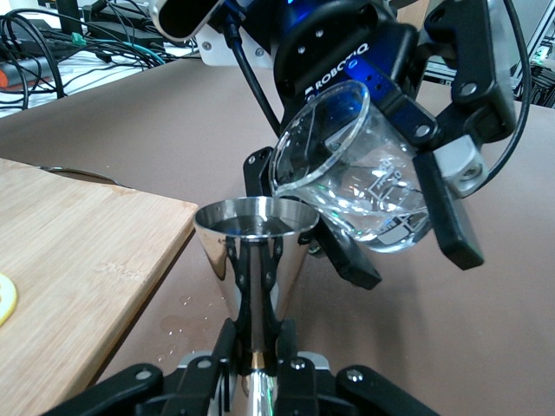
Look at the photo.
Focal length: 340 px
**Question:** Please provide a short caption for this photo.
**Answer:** Robot grippers holding a glass vessel and a metal jigger

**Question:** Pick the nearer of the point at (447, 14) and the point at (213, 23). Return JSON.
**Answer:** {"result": "point at (447, 14)"}

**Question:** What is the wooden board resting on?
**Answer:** The wooden board is resting on a brown surface.

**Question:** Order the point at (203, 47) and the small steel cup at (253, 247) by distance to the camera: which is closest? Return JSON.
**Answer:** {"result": "small steel cup at (253, 247)"}

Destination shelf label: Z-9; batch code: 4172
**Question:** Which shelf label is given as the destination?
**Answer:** Shelf Z-9

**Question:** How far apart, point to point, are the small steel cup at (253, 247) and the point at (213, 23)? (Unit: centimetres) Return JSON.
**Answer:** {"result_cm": 16.0}

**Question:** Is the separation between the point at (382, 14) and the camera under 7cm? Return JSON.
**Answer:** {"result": false}

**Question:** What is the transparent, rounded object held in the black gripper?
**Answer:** It is a clear glass beaker.

